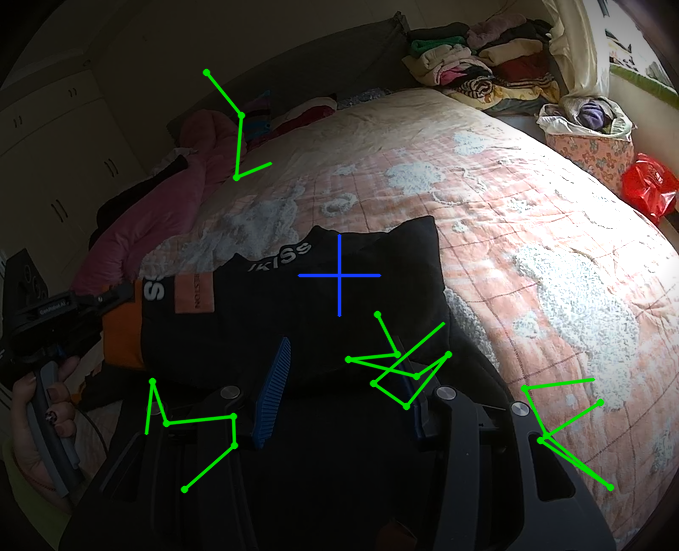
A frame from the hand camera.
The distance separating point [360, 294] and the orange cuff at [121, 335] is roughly 9.2 inches.
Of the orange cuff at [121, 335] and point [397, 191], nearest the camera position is the orange cuff at [121, 335].
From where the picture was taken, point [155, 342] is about 7.4 inches away.
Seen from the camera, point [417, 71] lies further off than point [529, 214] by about 37.6 inches.
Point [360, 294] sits 9.3 inches from the camera.
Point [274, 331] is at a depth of 9.3 inches.
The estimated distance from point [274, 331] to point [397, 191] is 10.8 inches.
